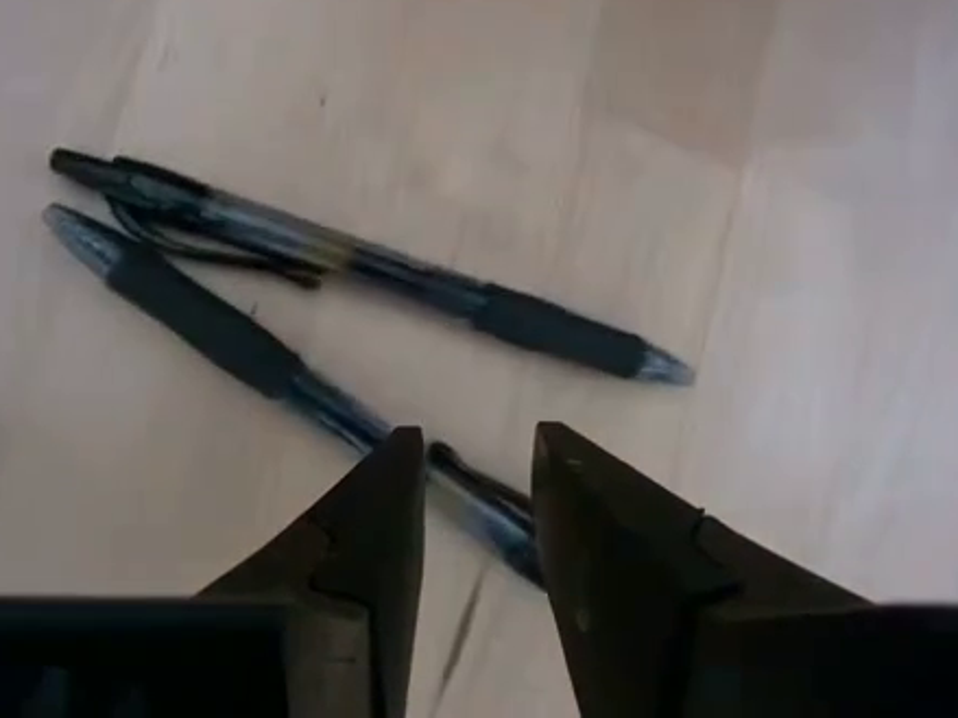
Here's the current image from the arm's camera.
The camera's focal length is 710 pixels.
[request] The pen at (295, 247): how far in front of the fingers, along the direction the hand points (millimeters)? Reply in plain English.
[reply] 49 mm ahead.
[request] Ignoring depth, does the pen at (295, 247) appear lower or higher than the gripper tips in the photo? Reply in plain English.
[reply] In the photo, the pen at (295, 247) appears higher than the gripper tips.
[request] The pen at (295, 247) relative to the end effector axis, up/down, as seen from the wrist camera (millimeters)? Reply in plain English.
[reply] Go 21 mm up.
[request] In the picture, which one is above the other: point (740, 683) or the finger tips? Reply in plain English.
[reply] The finger tips appear above point (740, 683) in the picture.
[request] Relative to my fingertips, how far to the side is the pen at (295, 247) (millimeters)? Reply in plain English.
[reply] About 32 mm left.
